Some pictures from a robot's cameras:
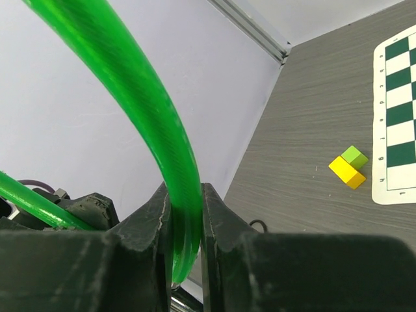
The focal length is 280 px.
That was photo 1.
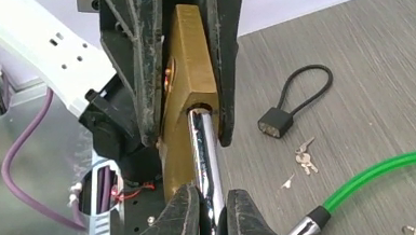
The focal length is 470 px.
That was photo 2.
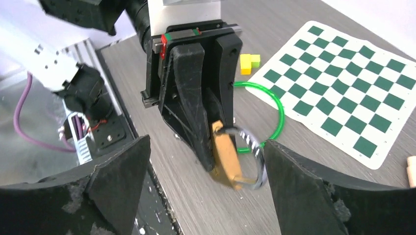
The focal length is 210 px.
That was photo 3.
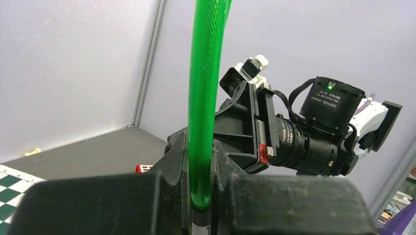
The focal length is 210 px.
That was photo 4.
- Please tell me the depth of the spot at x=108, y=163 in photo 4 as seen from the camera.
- Close to 0.686 meters.
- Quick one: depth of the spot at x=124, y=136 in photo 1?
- Around 0.674 meters.
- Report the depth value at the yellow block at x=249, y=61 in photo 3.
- Somewhere near 0.552 meters.
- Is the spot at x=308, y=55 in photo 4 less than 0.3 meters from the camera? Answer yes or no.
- No
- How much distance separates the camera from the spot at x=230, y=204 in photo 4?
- Maybe 0.036 meters.
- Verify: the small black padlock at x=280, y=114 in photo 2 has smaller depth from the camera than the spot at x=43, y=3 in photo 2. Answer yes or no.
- Yes
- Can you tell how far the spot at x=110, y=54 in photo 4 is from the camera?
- Somewhere near 0.771 meters.
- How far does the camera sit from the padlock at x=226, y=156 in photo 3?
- It's 0.194 meters away.
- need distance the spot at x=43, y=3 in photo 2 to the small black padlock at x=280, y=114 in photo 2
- Around 0.436 meters, point to point.
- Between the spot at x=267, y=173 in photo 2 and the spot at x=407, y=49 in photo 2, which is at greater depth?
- The spot at x=407, y=49 in photo 2 is farther.
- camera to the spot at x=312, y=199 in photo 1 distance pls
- About 0.509 meters from the camera.
